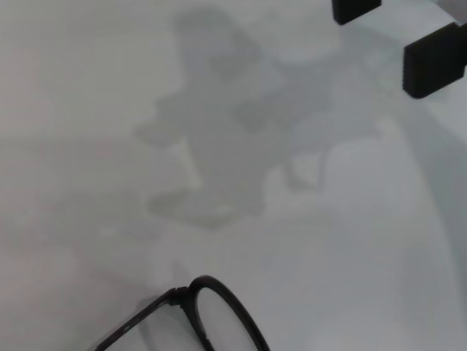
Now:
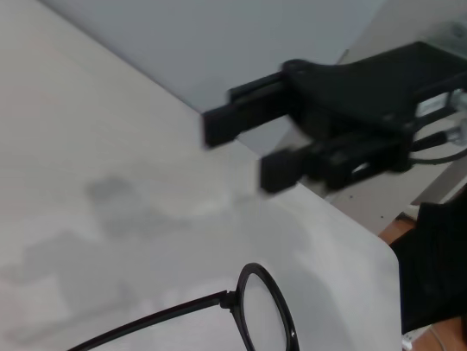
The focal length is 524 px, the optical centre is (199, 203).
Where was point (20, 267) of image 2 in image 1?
[136, 87]
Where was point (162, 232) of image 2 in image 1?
[304, 68]
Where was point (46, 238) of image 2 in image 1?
[166, 58]
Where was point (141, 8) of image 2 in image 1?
out of view
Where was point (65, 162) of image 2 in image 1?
out of view
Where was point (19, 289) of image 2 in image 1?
[134, 111]
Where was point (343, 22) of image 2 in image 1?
out of view
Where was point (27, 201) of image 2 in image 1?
[146, 12]
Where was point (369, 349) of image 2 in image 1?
out of view
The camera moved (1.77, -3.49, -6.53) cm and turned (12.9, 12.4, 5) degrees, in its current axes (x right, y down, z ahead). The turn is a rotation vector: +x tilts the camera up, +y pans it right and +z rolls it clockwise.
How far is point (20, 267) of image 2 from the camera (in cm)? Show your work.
Match in image 1: (136, 87)
Lens distortion: small
Corrected for the turn = (136, 87) rotated by (-12.9, -12.4, -5) degrees = (13, 215)
Shift in y = 215 - 267 = -52 px
Pixels from centre = 215 - 203 = 12 px
Depth = (focal length * move down - pixels from centre * move ahead) / shift = (524 * (-3.49) - 12 * (-6.53)) / (-52) = (-1828.76 - (-78.36)) / (-52) = -1750.4 / (-52) = 33.7 cm
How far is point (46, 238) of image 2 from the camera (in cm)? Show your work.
Match in image 1: (166, 58)
Lens distortion: small
Corrected for the turn = (166, 58) rotated by (-12.9, -12.4, -5) degrees = (44, 185)
Shift in y = 185 - 238 = -53 px
Pixels from centre = 185 - 203 = -18 px
Depth = (focal length * move down - pixels from centre * move ahead) / shift = (524 * (-3.49) - (-18) * (-6.53)) / (-53) = (-1828.76 - 117.54) / (-53) = -1946.3 / (-53) = 36.7 cm
